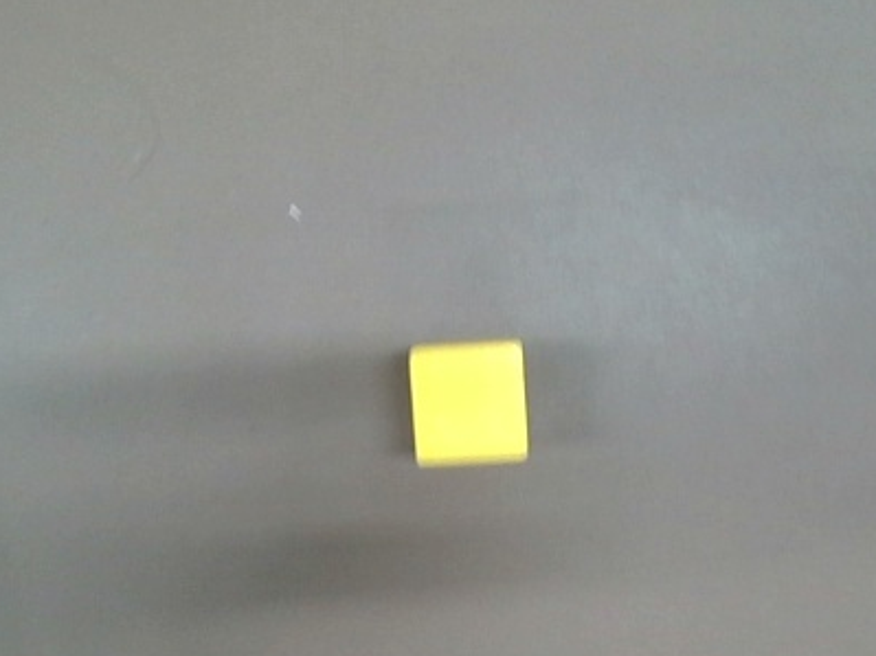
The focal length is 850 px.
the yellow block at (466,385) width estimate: 4.9 cm
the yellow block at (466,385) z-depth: 37.3 cm
